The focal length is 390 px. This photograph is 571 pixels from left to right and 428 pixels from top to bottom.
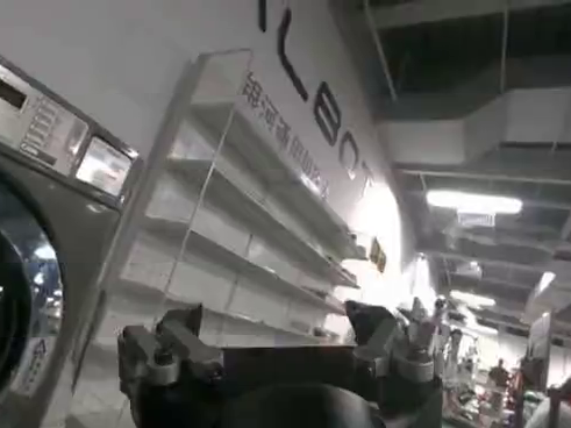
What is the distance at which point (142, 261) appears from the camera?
1.98 m

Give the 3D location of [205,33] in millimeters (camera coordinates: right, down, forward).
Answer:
(-489, -1093, 2316)

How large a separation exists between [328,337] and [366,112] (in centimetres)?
286.4

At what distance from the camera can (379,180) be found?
223.57 inches

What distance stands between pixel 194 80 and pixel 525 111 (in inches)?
195.39

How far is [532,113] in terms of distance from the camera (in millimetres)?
5405

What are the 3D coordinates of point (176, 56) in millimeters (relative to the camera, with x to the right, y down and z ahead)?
(-617, -884, 2138)

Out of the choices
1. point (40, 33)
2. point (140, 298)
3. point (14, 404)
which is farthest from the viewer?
point (140, 298)

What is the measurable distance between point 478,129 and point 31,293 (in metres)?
5.86

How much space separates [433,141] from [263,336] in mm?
3787

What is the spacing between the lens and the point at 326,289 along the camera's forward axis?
472.9 centimetres

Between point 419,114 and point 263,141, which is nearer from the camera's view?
point 263,141

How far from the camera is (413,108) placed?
5.29 m

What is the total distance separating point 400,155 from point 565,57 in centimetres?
226.5

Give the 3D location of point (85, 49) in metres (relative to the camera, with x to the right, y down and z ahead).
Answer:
(-0.904, -0.743, 1.685)

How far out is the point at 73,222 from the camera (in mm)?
712

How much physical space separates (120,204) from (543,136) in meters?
6.55

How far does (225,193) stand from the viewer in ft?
7.62

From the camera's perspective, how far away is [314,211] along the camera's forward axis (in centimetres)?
363.3

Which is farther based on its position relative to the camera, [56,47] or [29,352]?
[56,47]

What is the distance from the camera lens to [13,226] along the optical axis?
61.9 cm

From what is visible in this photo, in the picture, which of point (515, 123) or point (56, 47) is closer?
point (56, 47)

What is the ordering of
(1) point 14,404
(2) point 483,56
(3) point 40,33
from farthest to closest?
(2) point 483,56, (3) point 40,33, (1) point 14,404
